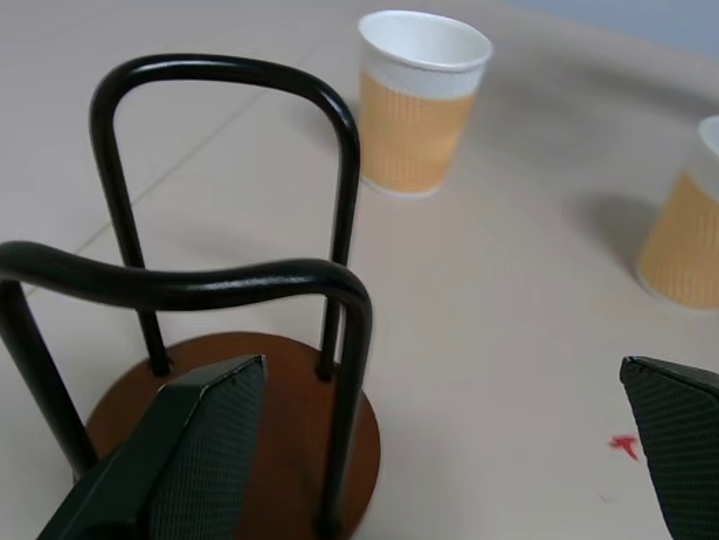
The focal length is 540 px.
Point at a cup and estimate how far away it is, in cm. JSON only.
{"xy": [406, 130], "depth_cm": 29.2}
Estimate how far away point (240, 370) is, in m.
0.093
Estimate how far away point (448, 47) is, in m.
0.311
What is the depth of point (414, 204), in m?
0.331
